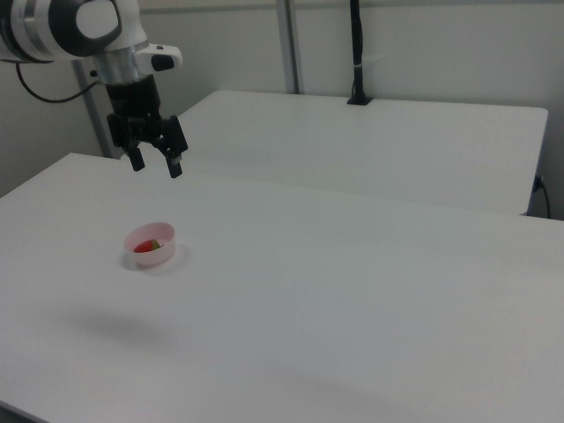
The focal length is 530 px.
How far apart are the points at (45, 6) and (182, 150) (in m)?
0.28
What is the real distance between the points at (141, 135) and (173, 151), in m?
0.07
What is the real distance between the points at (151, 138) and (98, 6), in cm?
22.0
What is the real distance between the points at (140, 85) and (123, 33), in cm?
8.0
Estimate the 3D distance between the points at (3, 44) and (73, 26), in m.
0.12
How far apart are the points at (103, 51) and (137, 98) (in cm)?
8.1
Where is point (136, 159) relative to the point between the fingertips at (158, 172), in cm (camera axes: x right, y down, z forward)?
-4.1, -2.2, 1.2
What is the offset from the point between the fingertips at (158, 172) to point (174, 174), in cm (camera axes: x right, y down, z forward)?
3.5, 0.7, -3.6
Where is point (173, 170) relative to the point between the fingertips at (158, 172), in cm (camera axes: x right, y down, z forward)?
3.4, 0.0, -3.9
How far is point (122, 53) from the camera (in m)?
0.78
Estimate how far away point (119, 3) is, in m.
0.75
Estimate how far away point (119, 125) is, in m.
0.90
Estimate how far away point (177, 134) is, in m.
0.85
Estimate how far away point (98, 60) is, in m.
0.79
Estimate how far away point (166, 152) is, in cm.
86.2
